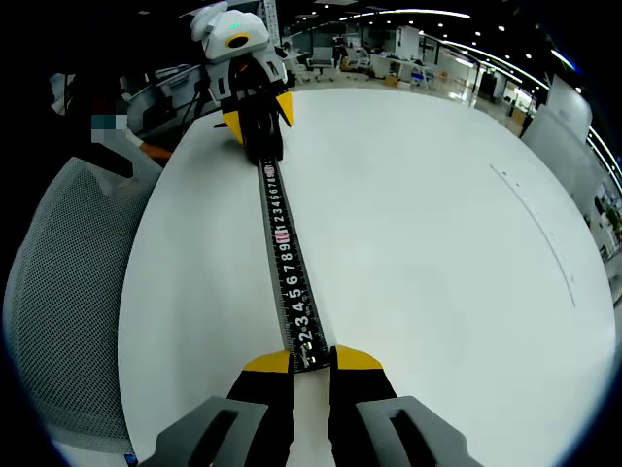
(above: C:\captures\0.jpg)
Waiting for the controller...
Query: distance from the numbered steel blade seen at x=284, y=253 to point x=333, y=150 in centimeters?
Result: 17.1 centimetres
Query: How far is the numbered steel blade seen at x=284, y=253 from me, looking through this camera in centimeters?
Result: 16.0 centimetres
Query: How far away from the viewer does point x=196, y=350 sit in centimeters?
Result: 12.6 centimetres
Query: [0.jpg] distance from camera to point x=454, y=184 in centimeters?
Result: 21.4 centimetres
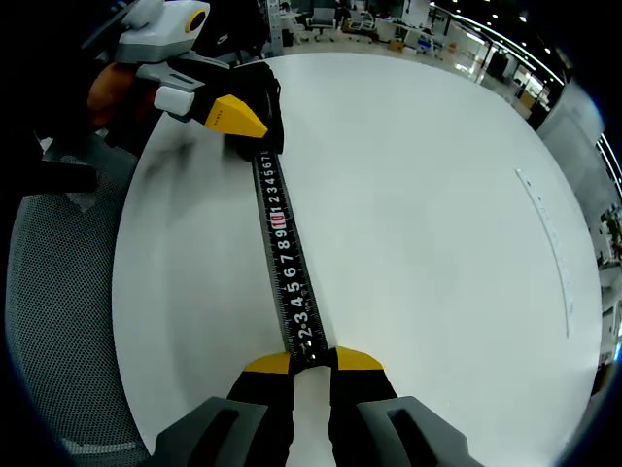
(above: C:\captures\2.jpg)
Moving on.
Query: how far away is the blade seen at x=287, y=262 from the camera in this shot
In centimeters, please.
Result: 12.8 centimetres
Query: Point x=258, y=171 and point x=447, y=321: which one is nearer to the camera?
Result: point x=447, y=321
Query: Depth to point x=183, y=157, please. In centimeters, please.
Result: 19.4 centimetres
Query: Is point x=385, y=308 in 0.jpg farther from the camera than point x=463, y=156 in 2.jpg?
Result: no
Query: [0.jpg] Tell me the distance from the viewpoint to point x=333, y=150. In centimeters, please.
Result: 25.3 centimetres
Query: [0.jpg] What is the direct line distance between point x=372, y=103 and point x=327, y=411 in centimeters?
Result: 53.4 centimetres
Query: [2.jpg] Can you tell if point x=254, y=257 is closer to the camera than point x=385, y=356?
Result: no
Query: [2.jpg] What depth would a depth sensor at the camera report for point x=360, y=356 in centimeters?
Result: 9.1 centimetres
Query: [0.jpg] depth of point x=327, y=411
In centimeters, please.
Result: 10.3 centimetres
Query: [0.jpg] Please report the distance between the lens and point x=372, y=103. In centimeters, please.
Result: 37.7 centimetres
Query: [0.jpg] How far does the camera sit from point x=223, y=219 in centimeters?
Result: 19.5 centimetres
